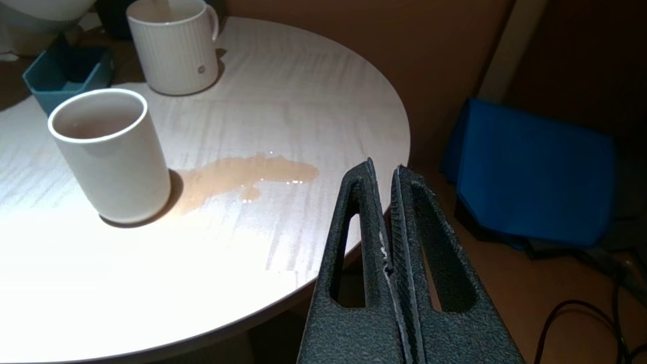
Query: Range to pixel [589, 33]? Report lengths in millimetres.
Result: Approx. 685mm
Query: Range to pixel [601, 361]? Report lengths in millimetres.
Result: Approx. 573mm
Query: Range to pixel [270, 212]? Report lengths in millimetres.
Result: Approx. 405mm
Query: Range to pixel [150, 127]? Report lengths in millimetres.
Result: Approx. 361mm
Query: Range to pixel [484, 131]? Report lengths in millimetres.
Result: Approx. 745mm
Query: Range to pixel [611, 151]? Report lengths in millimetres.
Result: Approx. 741mm
